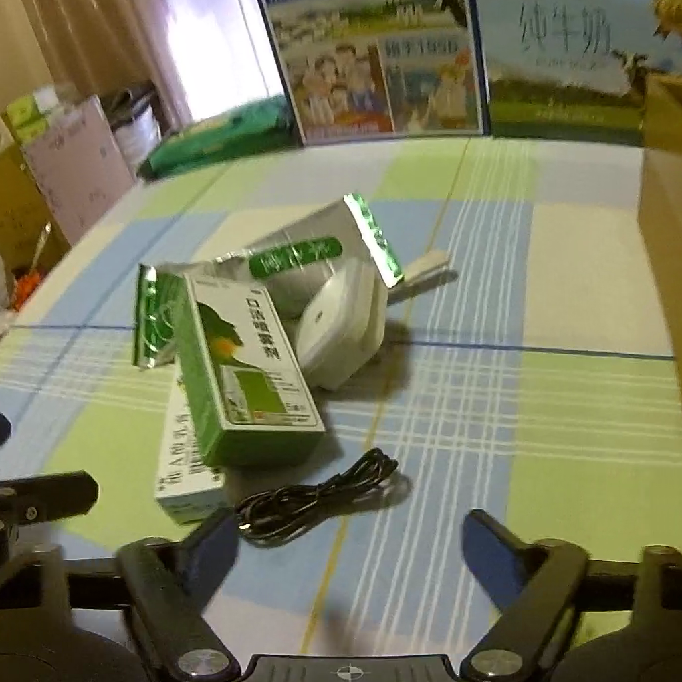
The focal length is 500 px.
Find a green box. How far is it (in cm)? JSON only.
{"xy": [255, 414], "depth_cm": 23.3}
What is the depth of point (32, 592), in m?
0.07
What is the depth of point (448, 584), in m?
0.20
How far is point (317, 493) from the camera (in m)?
0.23
